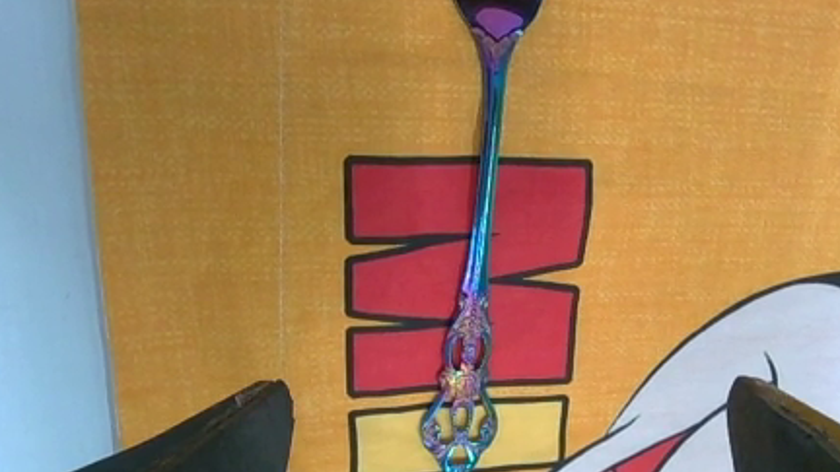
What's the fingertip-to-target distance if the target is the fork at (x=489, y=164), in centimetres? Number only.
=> 9.0
